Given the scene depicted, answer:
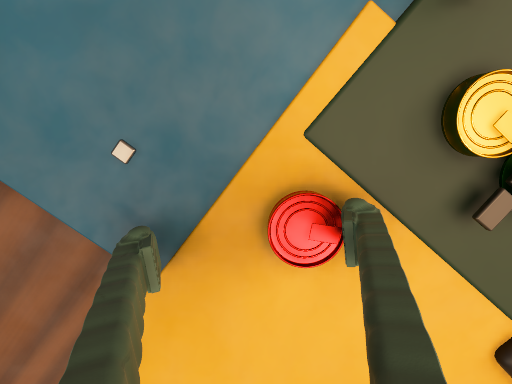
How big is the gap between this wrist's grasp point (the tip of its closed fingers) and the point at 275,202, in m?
0.034

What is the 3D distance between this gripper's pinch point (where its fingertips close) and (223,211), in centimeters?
3.0

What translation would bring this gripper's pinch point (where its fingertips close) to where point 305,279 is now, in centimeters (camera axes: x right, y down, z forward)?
(4.7, 4.0, 2.1)

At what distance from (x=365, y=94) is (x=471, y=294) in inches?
7.80

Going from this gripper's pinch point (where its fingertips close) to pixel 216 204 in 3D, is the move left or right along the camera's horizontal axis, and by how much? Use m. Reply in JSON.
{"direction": "left", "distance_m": 0.027}

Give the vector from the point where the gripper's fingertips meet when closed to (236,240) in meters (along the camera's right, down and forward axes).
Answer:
(-0.012, 0.006, 0.013)

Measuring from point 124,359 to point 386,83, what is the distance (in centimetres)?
23.1

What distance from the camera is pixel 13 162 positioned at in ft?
0.758

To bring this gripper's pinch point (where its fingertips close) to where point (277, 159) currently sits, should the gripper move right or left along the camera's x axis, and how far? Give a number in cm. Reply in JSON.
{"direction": "right", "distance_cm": 2.1}

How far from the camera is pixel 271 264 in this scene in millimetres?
249

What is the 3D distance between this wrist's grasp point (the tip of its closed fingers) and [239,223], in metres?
0.016

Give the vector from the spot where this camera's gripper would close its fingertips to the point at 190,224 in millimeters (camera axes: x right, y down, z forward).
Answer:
(-50, -8, 12)

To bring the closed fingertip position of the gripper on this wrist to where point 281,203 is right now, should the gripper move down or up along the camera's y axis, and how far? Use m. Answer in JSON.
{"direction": "up", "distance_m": 0.026}

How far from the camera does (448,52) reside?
0.710ft

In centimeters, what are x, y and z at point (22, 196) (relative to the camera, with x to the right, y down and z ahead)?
(-19.2, 0.4, 24.1)

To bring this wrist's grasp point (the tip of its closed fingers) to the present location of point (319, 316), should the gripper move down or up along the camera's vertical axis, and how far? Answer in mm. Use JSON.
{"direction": "down", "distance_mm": 75}

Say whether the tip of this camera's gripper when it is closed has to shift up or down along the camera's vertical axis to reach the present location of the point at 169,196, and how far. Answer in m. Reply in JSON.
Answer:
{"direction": "up", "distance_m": 0.031}

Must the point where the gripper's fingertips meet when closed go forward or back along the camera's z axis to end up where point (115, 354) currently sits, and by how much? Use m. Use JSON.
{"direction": "back", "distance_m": 0.133}

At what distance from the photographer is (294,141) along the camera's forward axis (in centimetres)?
22.9

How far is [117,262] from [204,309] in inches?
4.25
